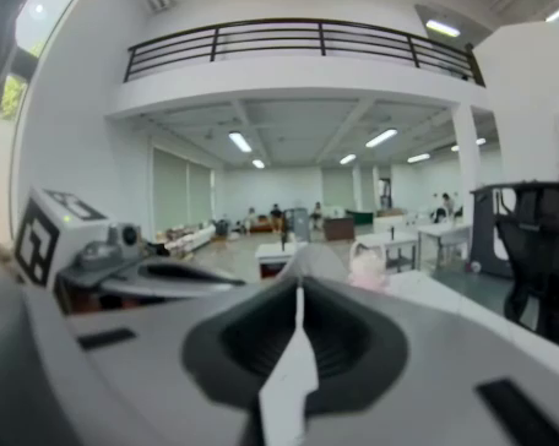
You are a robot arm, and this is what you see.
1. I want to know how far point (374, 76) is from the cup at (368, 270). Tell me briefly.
Best guess: 2.42 m.
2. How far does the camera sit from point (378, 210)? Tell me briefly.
Estimated at 6.30 m.
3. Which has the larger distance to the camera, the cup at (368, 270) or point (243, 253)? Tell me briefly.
It would be point (243, 253).
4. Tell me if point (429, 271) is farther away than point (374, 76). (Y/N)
Y
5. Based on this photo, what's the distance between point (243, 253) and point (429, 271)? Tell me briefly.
Looks like 3.89 m.
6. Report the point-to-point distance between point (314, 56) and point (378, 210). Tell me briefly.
About 5.91 m.
